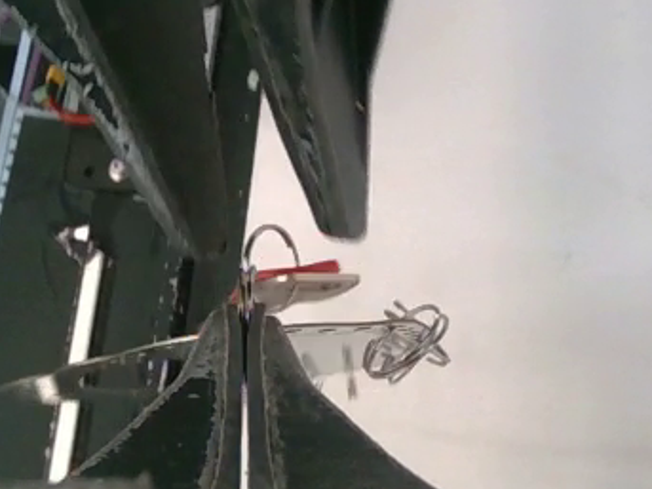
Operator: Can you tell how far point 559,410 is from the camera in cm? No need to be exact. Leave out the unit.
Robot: 50
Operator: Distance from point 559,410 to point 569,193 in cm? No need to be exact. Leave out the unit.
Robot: 14
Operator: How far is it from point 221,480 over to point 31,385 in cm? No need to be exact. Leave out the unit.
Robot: 43
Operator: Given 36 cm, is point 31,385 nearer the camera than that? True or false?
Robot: false
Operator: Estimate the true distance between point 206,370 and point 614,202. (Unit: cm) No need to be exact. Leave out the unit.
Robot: 47
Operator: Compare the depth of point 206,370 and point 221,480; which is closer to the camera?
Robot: point 221,480
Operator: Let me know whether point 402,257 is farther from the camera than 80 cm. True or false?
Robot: false
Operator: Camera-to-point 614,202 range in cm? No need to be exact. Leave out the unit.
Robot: 54
